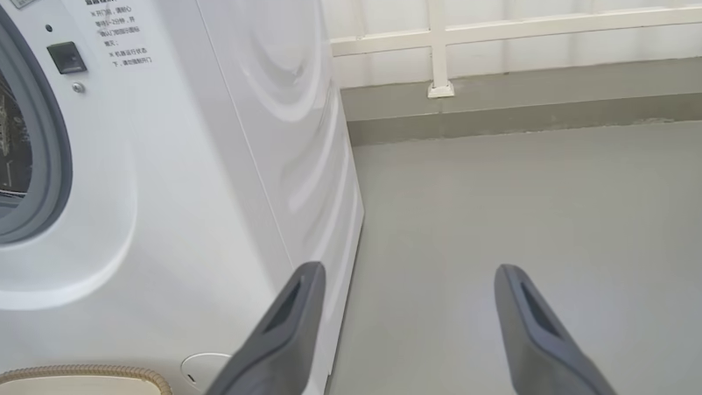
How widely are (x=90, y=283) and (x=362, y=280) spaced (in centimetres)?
39.6

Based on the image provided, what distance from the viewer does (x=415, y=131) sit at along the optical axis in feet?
3.640

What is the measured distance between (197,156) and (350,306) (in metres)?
0.419

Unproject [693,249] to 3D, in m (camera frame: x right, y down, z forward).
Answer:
(0.552, 0.083, 0.639)

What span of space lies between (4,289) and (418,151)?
2.721ft

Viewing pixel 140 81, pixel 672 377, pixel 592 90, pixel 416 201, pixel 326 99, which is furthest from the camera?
pixel 592 90

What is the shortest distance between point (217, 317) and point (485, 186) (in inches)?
24.63

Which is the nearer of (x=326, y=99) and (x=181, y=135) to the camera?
(x=181, y=135)

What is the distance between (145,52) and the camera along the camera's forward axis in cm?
30.8

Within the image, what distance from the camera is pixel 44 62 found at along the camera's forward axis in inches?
13.53

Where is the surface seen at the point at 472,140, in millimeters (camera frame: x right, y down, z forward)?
(309, -145, 1080)

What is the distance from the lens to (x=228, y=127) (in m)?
0.368

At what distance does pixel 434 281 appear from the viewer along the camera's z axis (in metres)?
0.703

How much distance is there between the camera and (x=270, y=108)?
1.470 ft

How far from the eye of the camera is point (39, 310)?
1.643 ft

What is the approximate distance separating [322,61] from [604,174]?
627 mm

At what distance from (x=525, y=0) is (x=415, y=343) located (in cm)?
87.9

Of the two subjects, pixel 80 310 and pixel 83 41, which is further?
pixel 80 310

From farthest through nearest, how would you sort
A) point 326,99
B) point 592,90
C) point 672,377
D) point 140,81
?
point 592,90 > point 326,99 > point 672,377 > point 140,81

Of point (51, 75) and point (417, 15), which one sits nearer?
point (51, 75)

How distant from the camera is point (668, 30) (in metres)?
1.076

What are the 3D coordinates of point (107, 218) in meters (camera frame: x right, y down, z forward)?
(-0.225, 0.020, 0.423)

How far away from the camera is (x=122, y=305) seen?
0.474 meters
